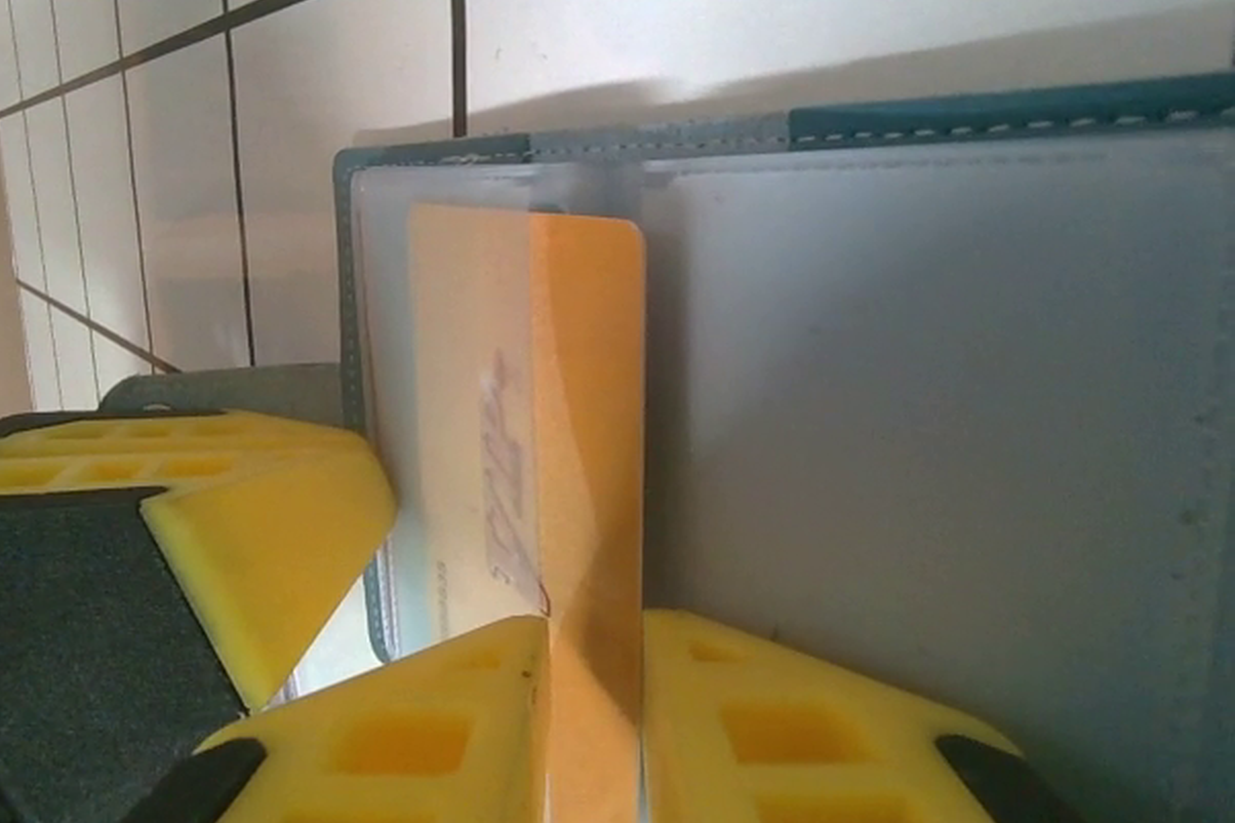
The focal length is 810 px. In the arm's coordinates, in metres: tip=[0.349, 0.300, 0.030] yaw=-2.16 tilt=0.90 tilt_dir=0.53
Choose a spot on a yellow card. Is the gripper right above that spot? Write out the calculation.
Yellow card: pixel (589, 409)
Spot straight below the gripper: (595, 654)
Error right in the image ≈ 0.001 m
Error up in the image ≈ 0.029 m
Image right, in the arm's axes = (cos(yaw), sin(yaw)) = (cos(-2.16), sin(-2.16)) = (-0.556, -0.831)
Image up, in the arm's axes = (-sin(yaw), cos(yaw)) = (0.831, -0.556)
Move = error right · image right + error up · image up = 0.001 · (-0.556, -0.831) + 0.029 · (0.831, -0.556) = (0.024, -0.017) m
Target = tip + move = (0.349, 0.300) + (0.024, -0.017) = (0.373, 0.283) m
Length of the move = √(0.024² + (-0.017)²) = 0.029 m
Lined up (within 0.02 m)? 0.029 ≥ 0.02, so no
